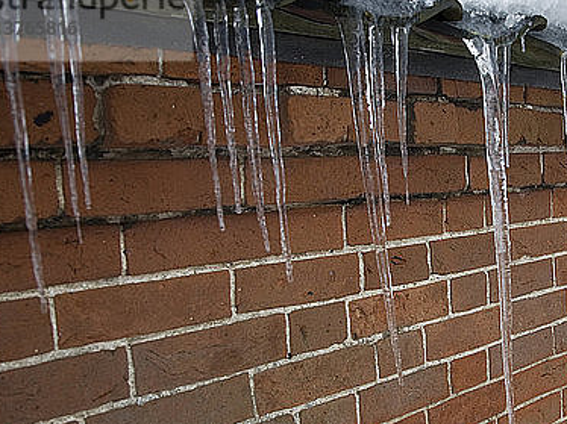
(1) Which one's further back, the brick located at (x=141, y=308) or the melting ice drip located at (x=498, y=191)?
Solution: the melting ice drip
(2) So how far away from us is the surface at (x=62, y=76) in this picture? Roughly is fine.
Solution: roughly 1.1 m
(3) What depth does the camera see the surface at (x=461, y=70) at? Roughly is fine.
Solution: roughly 1.5 m
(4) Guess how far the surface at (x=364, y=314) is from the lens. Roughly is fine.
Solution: roughly 1.4 m
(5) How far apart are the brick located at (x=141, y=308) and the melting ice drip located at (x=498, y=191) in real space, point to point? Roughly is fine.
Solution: roughly 0.7 m
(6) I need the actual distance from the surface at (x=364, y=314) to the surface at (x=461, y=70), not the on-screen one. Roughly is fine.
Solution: roughly 0.4 m
